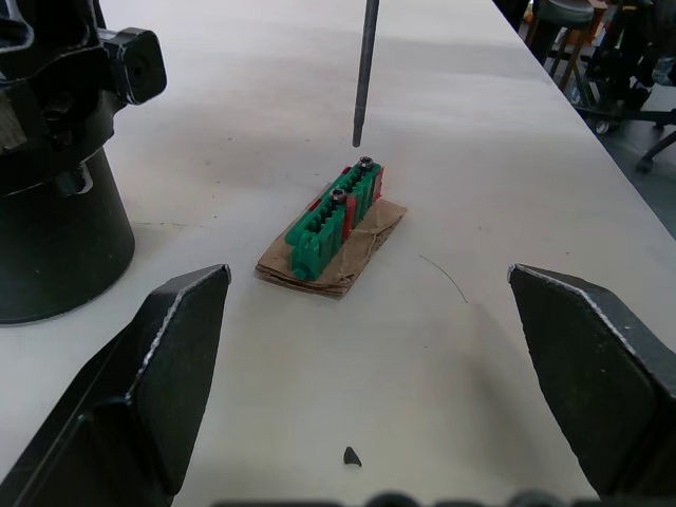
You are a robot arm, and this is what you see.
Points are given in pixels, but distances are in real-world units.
Tell me how far it is between the spot at [204, 228] and the spot at [568, 295]. Use a full sentence.
Answer: The spot at [204, 228] and the spot at [568, 295] are 10.8 centimetres apart.
Tell me how far it is between the spot at [345, 173] and the spot at [106, 187]. Use a full sentence.
Answer: The spot at [345, 173] and the spot at [106, 187] are 7.5 centimetres apart.
Tell me how far it is between the spot at [90, 377] and the spot at [524, 439]. Use a full sentence.
Answer: The spot at [90, 377] and the spot at [524, 439] are 8.7 centimetres apart.
Depth to the spot at [255, 143], please. Use a full sentence.
Answer: In this image, the depth of the spot at [255, 143] is roughly 18.1 centimetres.
